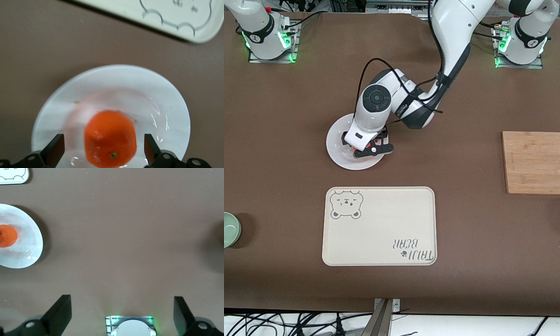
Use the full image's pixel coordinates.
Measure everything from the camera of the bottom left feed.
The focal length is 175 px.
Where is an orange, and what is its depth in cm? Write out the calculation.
Position in the image: (6, 236)
Endpoints: (2, 248), (6, 225)
Apparent size = sqrt((6 - 2)^2 + (248 - 225)^2) = 23 px
True size ≈ 7.3 cm
Distance = focal length * true size / apparent size = 175 * 7.3 / 23 = 55.5 cm
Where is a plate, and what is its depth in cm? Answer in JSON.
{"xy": [24, 251], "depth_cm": 61.4}
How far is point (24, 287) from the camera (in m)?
0.676
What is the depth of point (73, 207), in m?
0.565
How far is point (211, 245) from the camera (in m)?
0.598
